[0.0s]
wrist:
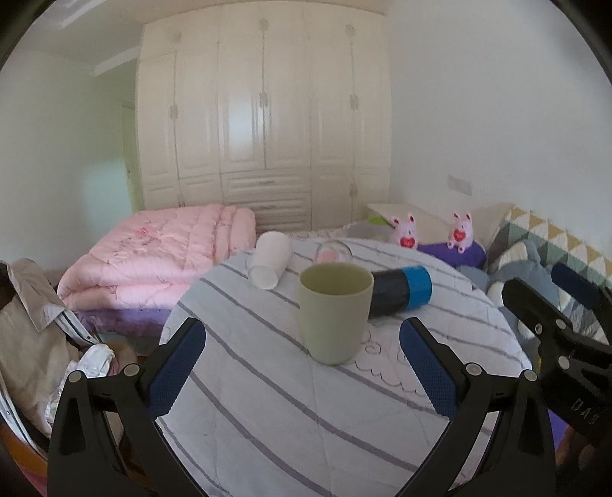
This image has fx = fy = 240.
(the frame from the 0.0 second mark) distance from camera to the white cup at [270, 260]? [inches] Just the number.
15.1
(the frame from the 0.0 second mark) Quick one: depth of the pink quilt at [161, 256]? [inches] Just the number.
32.8
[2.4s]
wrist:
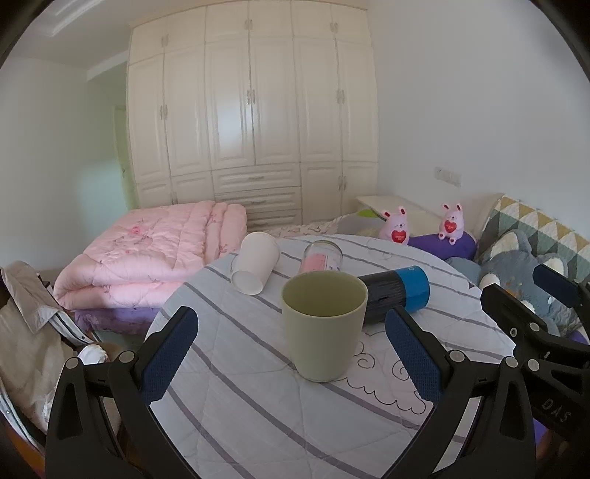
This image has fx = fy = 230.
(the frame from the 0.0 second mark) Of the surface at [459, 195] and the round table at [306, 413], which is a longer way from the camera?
surface at [459, 195]
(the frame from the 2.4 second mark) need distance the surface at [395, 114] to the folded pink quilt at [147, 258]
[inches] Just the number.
80.5
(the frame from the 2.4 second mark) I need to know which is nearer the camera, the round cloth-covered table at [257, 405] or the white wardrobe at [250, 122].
round cloth-covered table
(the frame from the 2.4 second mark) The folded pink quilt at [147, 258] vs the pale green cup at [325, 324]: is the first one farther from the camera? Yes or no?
Yes.
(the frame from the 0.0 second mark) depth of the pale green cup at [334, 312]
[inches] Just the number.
8.4
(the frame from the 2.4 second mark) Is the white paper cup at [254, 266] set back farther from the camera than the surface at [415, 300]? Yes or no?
Yes.
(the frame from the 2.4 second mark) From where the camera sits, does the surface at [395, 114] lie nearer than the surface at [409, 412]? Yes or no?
No.
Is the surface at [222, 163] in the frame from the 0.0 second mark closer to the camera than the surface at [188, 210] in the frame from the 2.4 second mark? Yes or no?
No.
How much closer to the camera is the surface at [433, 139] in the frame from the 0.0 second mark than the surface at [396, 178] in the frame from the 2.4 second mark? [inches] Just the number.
15.5
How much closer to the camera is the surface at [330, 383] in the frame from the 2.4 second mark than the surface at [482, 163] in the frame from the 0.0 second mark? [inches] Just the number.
31.5
